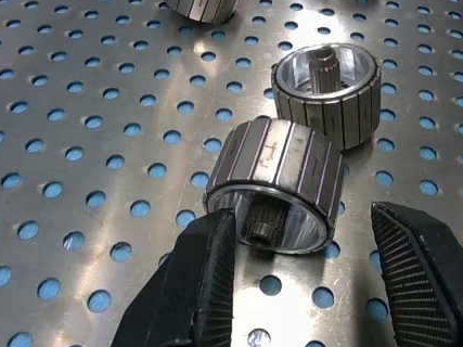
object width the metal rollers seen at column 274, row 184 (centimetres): 3.5
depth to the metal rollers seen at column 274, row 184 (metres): 0.103
